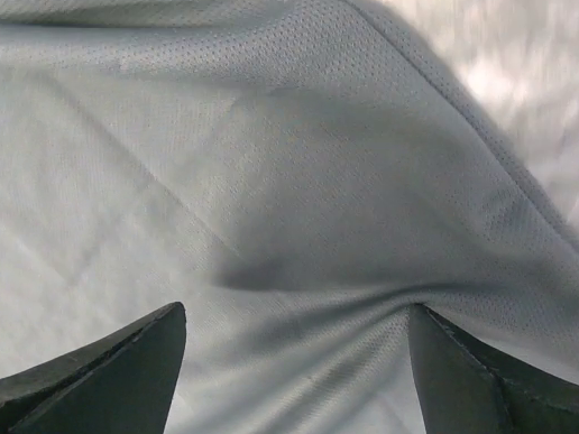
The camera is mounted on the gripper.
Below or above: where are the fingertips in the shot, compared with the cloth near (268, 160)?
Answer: Below.
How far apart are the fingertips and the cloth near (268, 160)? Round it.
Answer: About 5 centimeters.
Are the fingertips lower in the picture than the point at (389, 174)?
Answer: Yes.
